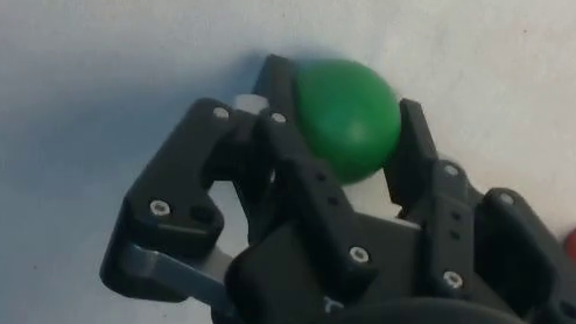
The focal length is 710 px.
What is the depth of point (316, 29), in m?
0.25
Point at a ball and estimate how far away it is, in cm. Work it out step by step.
Location: (348, 117)
Endpoints: (344, 59), (354, 182)
Apparent span = sqrt((354 - 344)^2 + (182 - 59)^2) = 123 px
True span: about 4.3 cm
Depth = focal length * true span / apparent span = 710 * 4.3 / 123 = 24.8 cm
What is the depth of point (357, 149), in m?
0.24
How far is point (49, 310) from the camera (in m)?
0.34
